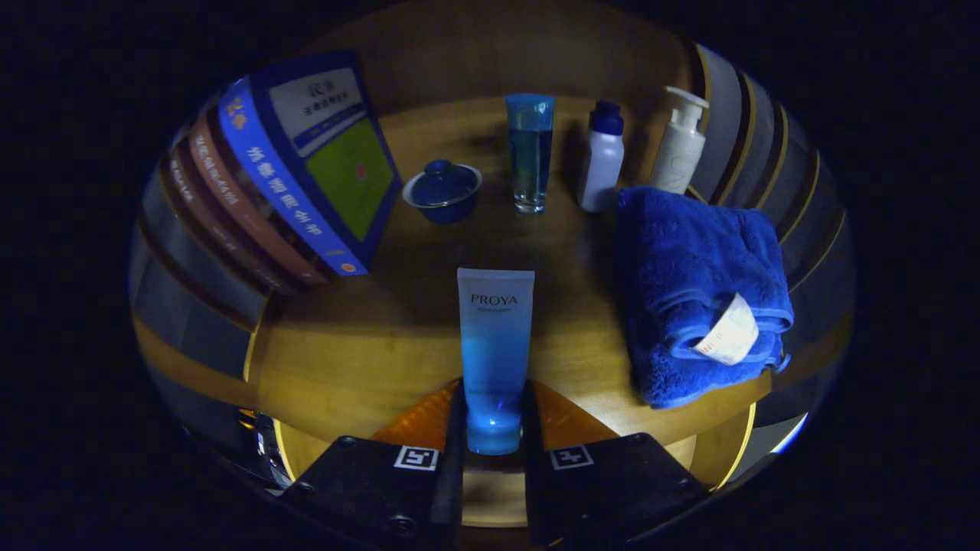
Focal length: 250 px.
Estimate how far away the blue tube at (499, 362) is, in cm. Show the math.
Physical size: about 3.2 cm
Edge pixels: (462, 361), (527, 363)
Apparent size = sqrt((527 - 462)^2 + (363 - 361)^2) = 65 px
Distance from the camera = focal length * physical size / apparent size = 250 * 3.2 / 65 = 12.3 cm
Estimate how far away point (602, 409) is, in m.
0.142
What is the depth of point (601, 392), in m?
0.149
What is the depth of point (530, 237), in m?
0.230
